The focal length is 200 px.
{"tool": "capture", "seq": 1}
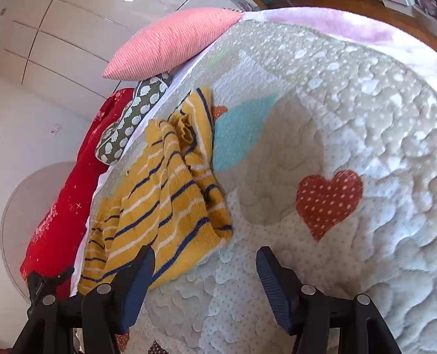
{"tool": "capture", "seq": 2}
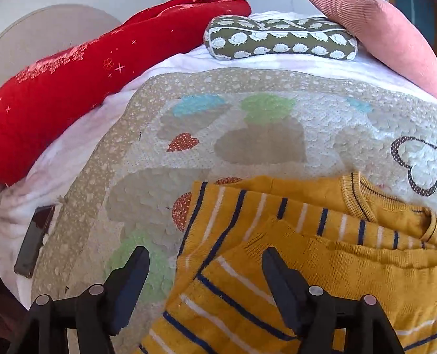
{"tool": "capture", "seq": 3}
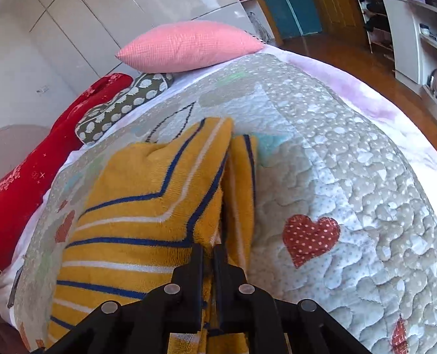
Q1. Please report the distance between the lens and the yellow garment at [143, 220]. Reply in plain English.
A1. 143mm or so.

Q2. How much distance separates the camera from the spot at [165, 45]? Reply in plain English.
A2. About 435mm from the camera.

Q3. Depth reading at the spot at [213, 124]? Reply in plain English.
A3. It's about 187mm away.

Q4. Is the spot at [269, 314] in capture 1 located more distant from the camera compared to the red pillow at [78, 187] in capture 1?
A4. no

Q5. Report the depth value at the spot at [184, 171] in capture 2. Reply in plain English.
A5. Approximately 265mm.

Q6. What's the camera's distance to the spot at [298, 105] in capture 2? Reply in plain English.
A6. That's 293mm.

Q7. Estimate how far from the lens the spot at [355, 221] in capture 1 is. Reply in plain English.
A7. The camera is 89mm from the spot at [355, 221] in capture 1.

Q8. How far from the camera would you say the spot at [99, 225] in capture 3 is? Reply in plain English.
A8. That's 157mm.

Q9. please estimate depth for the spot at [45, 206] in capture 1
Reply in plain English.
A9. 1269mm, roughly.

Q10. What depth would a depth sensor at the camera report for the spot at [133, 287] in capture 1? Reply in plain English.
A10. I'd say 72mm.

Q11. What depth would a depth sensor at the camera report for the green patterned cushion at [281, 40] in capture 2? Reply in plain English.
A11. 393mm, roughly.

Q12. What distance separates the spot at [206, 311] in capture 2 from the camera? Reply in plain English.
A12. The spot at [206, 311] in capture 2 sits about 127mm away.

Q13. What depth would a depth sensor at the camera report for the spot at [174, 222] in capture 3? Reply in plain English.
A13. Approximately 134mm.

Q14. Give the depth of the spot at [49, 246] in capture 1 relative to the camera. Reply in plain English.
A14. Depth: 629mm.

